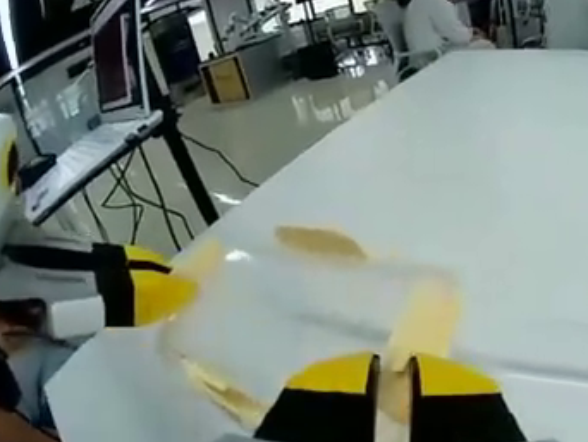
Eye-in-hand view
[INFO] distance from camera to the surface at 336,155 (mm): 539
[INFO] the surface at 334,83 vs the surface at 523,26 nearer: surface at 523,26
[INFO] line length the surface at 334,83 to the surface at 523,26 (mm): 2165
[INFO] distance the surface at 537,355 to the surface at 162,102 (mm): 697
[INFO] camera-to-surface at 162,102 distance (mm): 649
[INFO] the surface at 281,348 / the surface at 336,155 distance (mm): 370
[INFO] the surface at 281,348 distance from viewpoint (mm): 226
